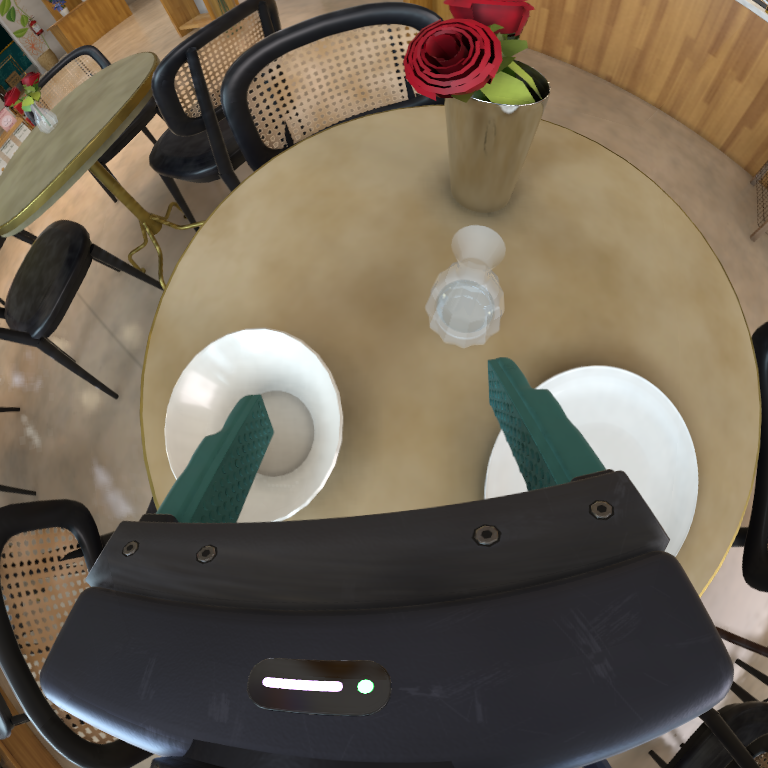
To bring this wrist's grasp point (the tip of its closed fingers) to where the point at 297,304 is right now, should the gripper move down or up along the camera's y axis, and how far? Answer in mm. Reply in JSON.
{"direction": "up", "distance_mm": 79}

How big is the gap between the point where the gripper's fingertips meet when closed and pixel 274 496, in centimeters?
15.5

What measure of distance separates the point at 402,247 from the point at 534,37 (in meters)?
2.29

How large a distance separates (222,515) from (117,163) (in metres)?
2.52

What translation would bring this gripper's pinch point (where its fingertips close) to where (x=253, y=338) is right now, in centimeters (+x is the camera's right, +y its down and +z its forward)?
(-9.4, -4.0, 11.7)

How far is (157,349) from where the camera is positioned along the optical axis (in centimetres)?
34.2

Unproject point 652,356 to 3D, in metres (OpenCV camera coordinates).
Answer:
(0.250, -0.026, 0.288)

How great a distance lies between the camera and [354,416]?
0.30 m

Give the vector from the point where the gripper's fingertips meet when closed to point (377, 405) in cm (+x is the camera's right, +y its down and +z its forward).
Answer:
(-0.1, 1.2, 15.2)

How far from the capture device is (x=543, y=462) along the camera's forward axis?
8.8 centimetres

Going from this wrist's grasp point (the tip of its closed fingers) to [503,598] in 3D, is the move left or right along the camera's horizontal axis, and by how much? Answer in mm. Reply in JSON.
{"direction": "right", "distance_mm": 20}

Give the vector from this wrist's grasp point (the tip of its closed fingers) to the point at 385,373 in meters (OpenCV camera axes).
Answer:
(0.005, -0.014, 0.158)

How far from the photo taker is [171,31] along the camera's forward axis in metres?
2.20

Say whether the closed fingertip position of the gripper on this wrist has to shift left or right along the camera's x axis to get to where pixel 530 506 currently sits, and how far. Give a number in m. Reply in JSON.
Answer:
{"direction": "right", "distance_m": 0.029}

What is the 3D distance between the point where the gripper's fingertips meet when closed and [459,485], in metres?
0.16

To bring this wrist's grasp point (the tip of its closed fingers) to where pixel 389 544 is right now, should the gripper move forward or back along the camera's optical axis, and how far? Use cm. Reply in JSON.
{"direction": "back", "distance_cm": 9.5}

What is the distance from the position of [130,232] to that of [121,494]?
1.17m

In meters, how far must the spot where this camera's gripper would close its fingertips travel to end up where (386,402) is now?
0.15

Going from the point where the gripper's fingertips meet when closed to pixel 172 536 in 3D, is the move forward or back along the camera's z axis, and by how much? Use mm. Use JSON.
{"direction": "back", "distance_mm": 88}

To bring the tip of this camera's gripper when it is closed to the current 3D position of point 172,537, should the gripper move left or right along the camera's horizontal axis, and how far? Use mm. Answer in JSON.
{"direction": "left", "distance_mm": 40}
